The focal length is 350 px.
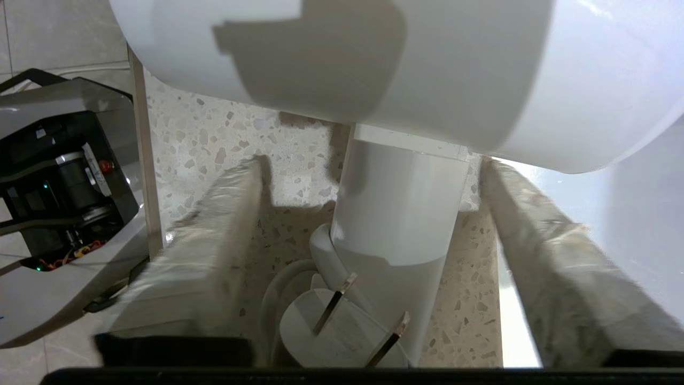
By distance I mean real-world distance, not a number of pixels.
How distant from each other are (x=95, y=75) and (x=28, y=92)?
0.257 metres

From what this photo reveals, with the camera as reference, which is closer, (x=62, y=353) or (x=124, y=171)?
(x=124, y=171)

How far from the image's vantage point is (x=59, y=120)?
2.558ft

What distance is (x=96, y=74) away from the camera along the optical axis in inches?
39.50

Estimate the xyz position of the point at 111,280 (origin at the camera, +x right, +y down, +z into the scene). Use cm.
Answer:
(-55.6, 20.8, 82.7)

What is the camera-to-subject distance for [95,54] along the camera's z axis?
39.33 inches

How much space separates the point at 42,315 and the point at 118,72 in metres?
0.667

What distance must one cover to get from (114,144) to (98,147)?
1.55 inches

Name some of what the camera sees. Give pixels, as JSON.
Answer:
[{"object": "handle", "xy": [401, 203]}, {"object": "plug", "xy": [342, 326]}]

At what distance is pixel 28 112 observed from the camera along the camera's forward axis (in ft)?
2.522

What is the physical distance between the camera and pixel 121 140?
2.495 ft

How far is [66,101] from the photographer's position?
2.500 feet

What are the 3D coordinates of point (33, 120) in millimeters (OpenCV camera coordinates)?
(-694, -163, 773)

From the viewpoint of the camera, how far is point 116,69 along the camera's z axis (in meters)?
1.000

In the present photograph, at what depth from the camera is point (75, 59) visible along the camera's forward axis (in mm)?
1006

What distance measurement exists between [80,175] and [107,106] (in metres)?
0.176
